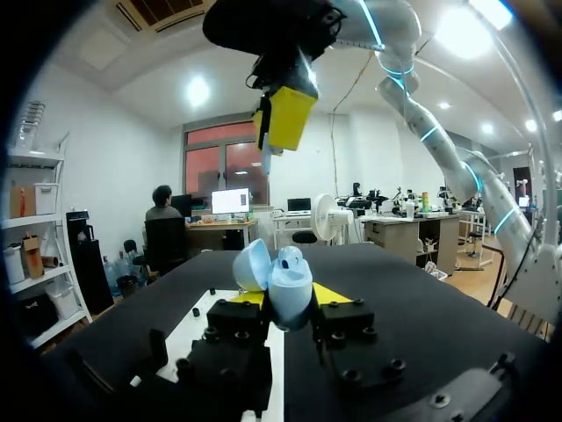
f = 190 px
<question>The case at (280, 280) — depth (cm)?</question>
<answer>8.7 centimeters or so.</answer>
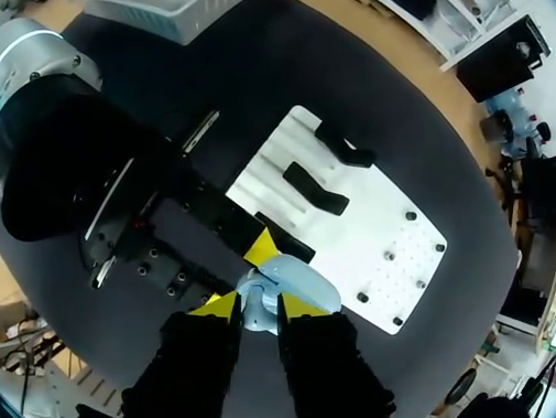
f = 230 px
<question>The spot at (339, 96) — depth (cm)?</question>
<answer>26.9 centimeters or so.</answer>
